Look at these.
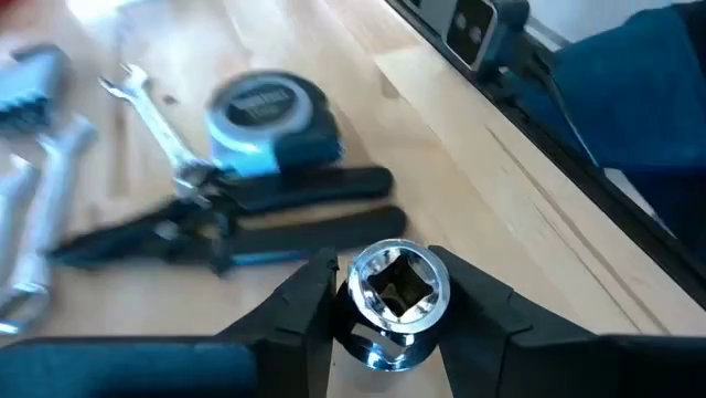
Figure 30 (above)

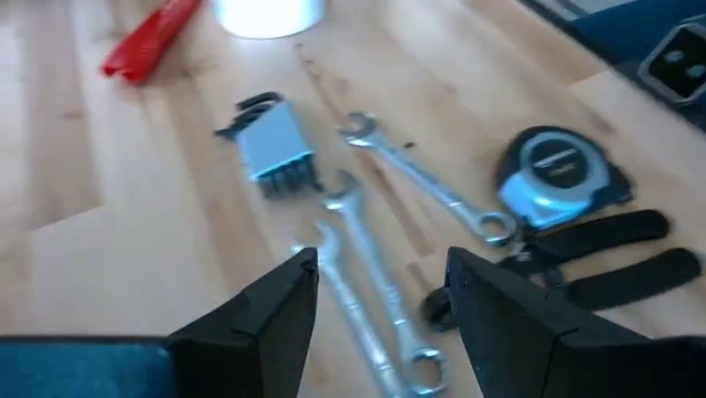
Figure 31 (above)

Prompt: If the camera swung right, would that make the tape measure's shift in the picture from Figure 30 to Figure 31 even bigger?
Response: no

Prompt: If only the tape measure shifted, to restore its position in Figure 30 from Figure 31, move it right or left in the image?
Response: left

